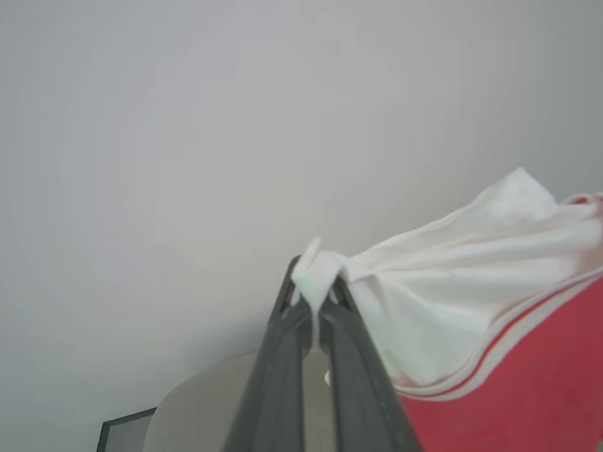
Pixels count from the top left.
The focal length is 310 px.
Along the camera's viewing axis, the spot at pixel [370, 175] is four hundred eighty-two millimetres out.
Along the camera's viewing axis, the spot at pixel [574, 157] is five hundred sixteen millimetres out.
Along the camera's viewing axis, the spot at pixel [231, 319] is six hundred twenty-four millimetres out.
